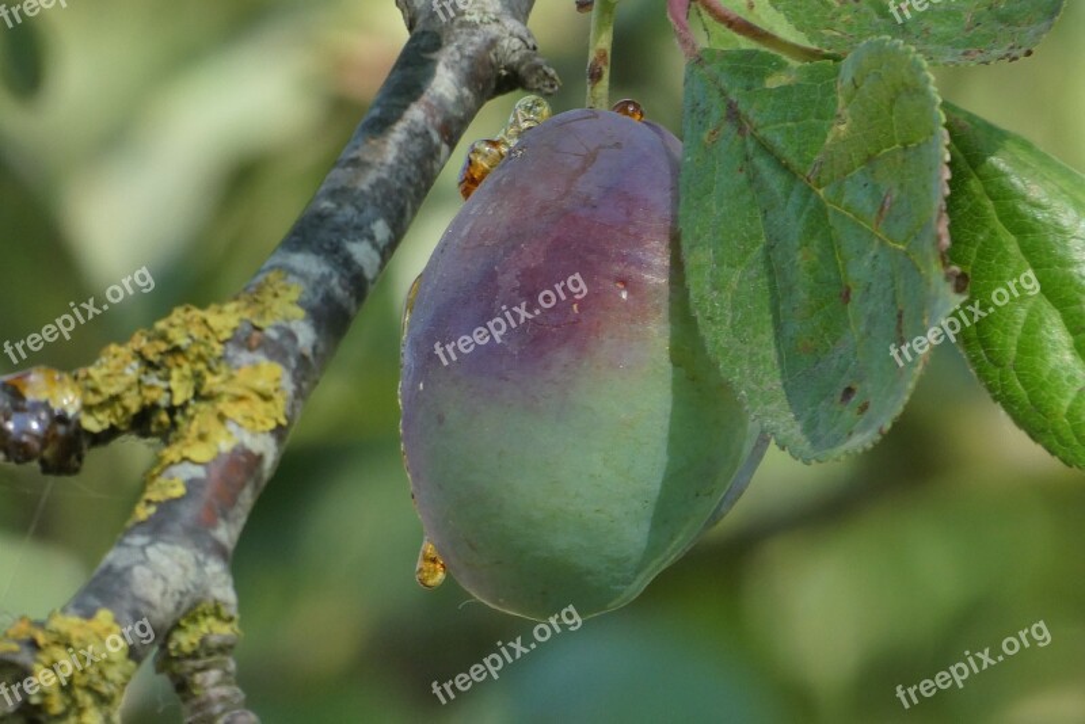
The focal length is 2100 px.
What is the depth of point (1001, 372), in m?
0.204
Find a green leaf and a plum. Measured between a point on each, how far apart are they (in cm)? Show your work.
Green leaf: at (814, 233), depth ≈ 19.1 cm
Plum: at (567, 377), depth ≈ 20.0 cm
Gap in the image plane ≈ 2.6 cm
Depth gap = 20.0 − 19.1 = 0.9 cm
Distance = √(gap in the image plane² + depth gap²) = √(2.6² + 0.9²) = 2.8 cm
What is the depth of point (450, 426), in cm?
20.4
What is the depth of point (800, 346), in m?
0.190
